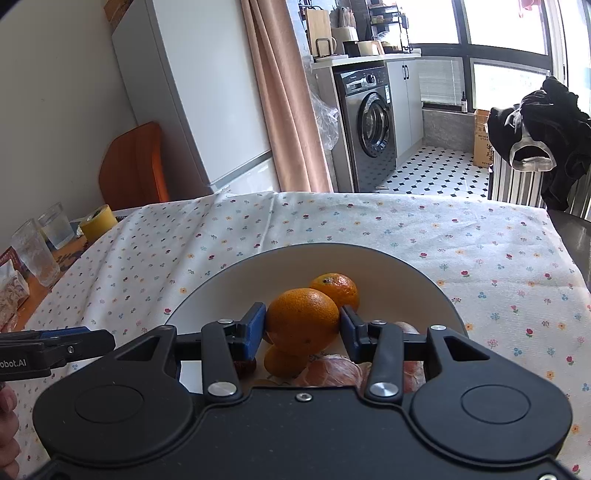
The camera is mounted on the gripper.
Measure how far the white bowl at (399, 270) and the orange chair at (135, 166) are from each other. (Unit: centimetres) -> 116.5
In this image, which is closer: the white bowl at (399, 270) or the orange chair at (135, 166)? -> white bowl
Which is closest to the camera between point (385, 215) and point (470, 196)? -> point (385, 215)
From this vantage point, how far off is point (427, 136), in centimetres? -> 226.8
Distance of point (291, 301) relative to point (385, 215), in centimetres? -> 21.2
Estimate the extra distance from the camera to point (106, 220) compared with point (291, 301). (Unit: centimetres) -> 30.8
